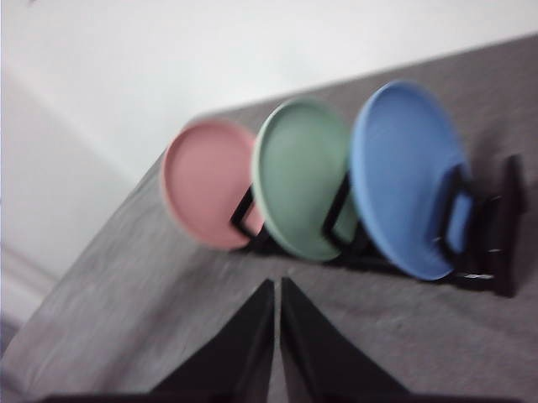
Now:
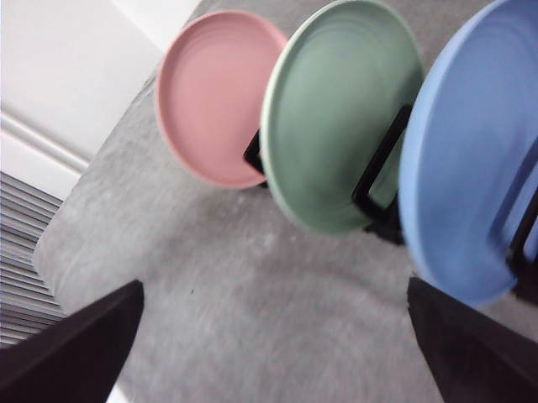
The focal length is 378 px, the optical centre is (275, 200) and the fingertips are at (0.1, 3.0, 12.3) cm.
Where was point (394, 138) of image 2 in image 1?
[346, 190]
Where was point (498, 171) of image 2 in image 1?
[420, 194]
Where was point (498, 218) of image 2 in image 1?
[427, 227]
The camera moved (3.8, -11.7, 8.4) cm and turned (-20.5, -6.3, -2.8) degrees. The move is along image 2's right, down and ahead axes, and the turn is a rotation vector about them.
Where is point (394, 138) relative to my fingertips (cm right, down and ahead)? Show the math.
Match in image 1: (346, 190)
Lens distortion: small
Without the rotation = (346, 190) rotated by (20.5, 6.3, 2.8) degrees = (402, 50)
Parallax in y = 50 − 138 = -88 px
Pixels from centre = 50 − 200 = -150 px
Depth = (focal length × move down − pixels from centre × move ahead) / parallax = (378 × (-11.7) − (-150) × 8.4) / (-88) = (-4422.6 − (-1260)) / (-88) = -3162.6 / (-88) = 35.9 cm
Right of the camera = (x − centre x) × depth / focal length = (394 − 275) × 35.9 / 378 = 11.3 cm
Down from the camera = (y − centre y) × depth / focal length = (138 − 200) × 35.9 / 378 = -5.9 cm
Offset = (right, down, depth) − fingertips = (11.3, -5.9, 35.9) − (0.1, 3.0, 12.3) = (11.2, -8.9, 23.6) cm
Between the fingers? no
